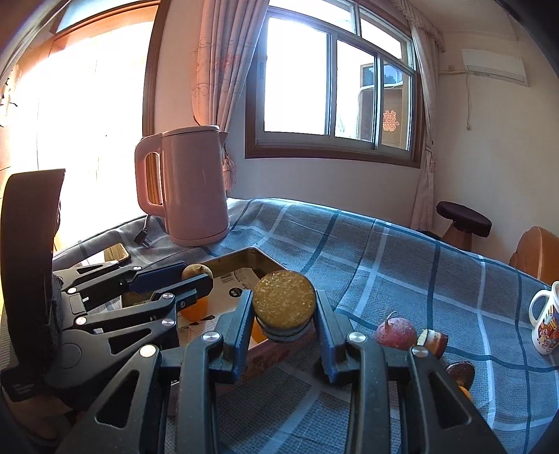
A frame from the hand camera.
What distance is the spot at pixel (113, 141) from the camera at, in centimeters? around 76.3cm
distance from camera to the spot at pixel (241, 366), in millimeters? around 73mm
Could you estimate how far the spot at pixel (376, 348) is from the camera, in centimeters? around 6.9cm
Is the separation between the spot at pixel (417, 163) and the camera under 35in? no
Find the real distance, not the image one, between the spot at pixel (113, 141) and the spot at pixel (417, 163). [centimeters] around 253.7cm
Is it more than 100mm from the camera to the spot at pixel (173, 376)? no
